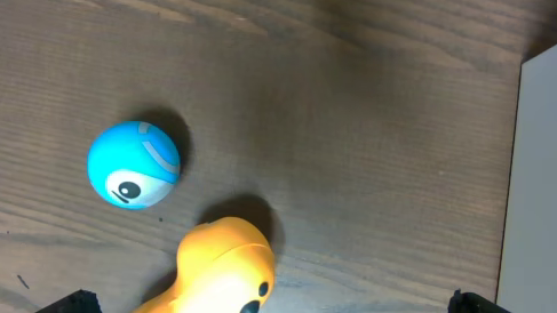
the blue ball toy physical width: 55 millimetres
